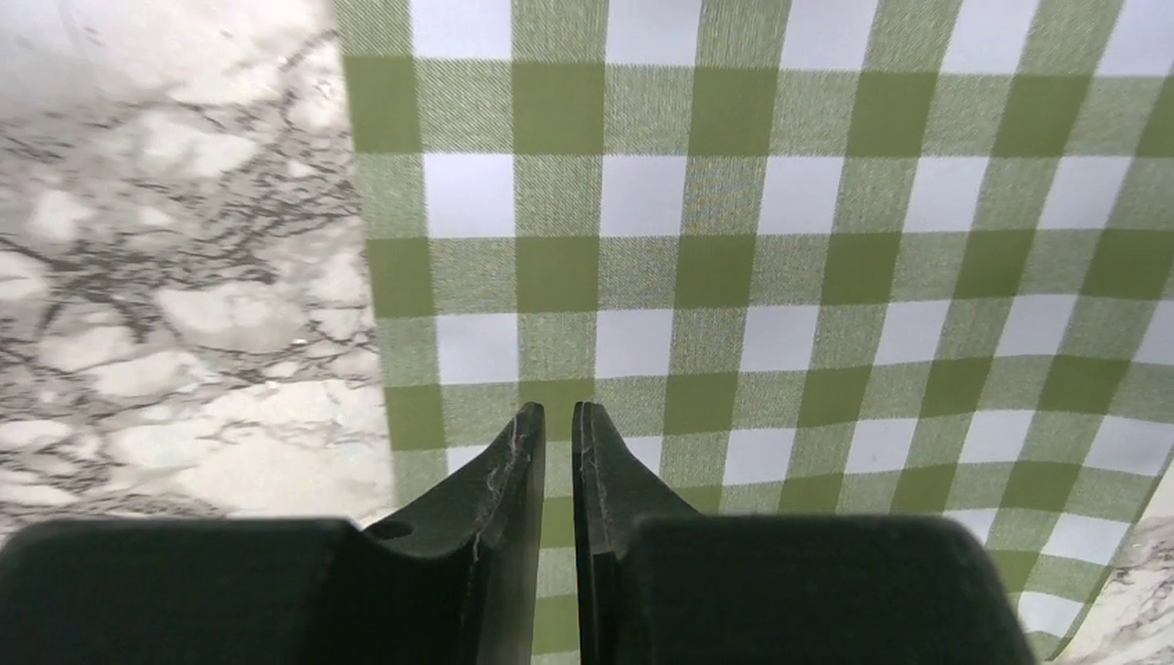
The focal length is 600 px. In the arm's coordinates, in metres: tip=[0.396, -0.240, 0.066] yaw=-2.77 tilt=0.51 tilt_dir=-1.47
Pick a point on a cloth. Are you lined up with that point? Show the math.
Cloth: at (780, 222)
Going straight down, the gripper lands at: (545, 341)
Offset right in the picture ≈ 0.075 m
Offset up in the picture ≈ 0.037 m
Picture right, in the arm's axes = (cos(yaw), sin(yaw)) = (cos(-2.77), sin(-2.77)) = (-0.932, -0.363)
Picture up, in the arm's axes = (-sin(yaw), cos(yaw)) = (0.363, -0.932)
Move = offset right · picture right + offset up · picture up = 0.075 · (-0.932, -0.363) + 0.037 · (0.363, -0.932) = (-0.056, -0.062) m
Target = tip + move = (0.396, -0.240) + (-0.056, -0.062) = (0.340, -0.302) m
Distance to move = √((-0.056)² + (-0.062)²) = 0.084 m
Lined up (within 0.02 m)? 0.084 ≥ 0.02, so no
